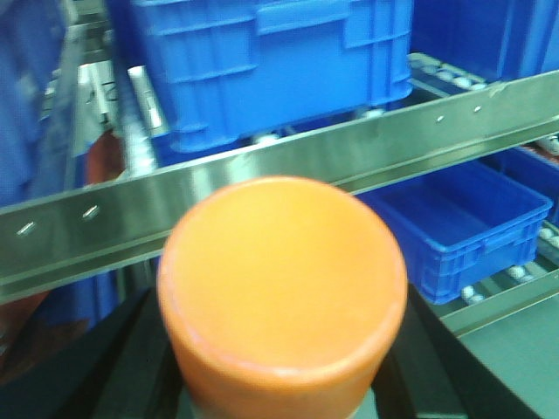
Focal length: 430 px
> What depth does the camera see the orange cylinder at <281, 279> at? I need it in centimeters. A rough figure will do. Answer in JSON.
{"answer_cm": 8}
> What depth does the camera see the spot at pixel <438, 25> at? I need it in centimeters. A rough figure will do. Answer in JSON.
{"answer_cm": 72}
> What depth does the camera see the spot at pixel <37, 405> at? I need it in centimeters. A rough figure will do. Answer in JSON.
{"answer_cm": 6}
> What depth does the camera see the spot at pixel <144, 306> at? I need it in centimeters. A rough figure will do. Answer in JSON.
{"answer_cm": 10}
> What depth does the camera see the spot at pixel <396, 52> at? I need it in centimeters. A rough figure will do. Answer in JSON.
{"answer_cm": 54}
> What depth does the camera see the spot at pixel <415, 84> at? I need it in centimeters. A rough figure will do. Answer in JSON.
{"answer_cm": 70}
